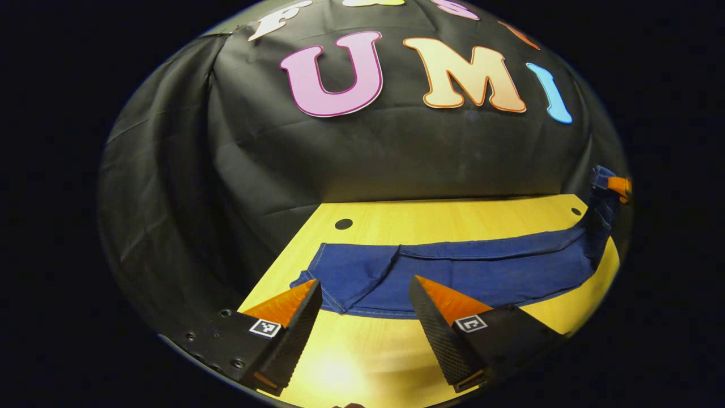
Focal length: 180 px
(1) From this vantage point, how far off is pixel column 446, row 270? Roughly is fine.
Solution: 30 cm
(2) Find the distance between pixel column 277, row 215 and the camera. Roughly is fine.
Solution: 71 cm
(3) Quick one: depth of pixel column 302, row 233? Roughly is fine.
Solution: 51 cm
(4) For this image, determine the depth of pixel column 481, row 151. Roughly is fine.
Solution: 41 cm
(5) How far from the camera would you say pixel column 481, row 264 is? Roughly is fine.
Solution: 28 cm
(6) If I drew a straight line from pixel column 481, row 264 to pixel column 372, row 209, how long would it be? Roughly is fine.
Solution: 37 cm
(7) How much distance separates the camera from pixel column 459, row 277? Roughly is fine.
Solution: 28 cm
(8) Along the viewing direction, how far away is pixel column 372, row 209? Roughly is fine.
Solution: 57 cm
